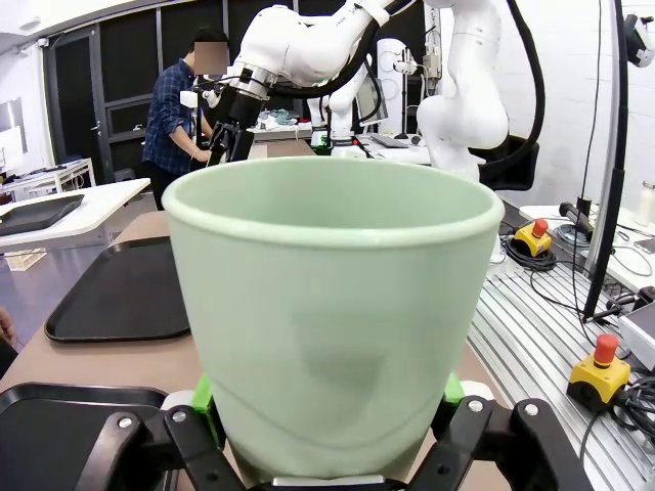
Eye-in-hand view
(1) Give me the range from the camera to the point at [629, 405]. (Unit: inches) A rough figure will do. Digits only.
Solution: 15
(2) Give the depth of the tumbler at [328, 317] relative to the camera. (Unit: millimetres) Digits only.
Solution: 62
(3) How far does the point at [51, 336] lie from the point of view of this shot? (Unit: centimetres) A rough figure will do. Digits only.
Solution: 39
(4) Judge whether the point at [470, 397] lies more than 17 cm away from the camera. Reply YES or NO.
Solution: NO
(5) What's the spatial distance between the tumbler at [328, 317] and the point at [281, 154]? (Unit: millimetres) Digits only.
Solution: 2140
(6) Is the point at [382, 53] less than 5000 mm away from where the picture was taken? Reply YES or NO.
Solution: YES
